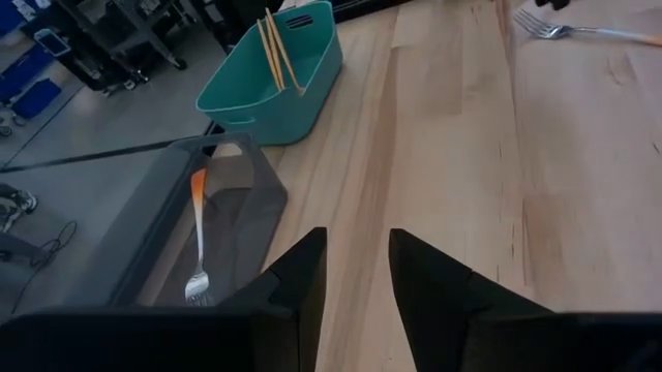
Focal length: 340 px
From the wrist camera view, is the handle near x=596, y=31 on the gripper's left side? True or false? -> False.
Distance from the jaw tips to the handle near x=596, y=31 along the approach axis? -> 26.4 centimeters.
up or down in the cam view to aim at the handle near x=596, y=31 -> Up.
